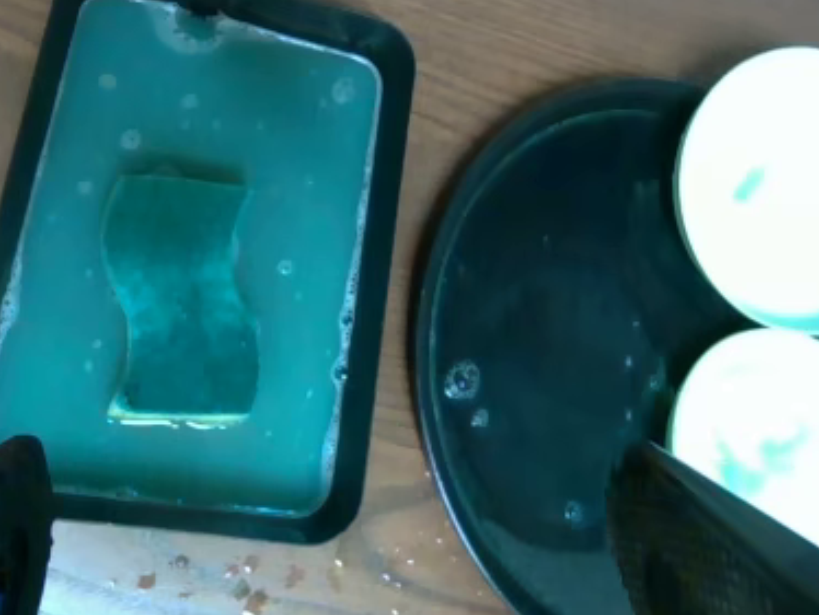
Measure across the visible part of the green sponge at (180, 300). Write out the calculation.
Actual size ≈ 11.9 cm
Endpoints: (177, 179), (183, 419)
Apparent size = √((183 - 177)² + (419 - 179)²) = 240 px
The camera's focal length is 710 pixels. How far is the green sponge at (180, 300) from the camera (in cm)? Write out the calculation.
Depth = focal length × actual size / apparent size = 710 × 11.9 / 240 = 35.2 cm
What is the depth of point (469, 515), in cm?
38.5
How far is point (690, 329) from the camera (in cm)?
45.2
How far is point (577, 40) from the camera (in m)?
0.481
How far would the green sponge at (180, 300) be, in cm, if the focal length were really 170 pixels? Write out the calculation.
Depth = focal length × actual size / apparent size = 170 × 11.9 / 240 = 8.4 cm
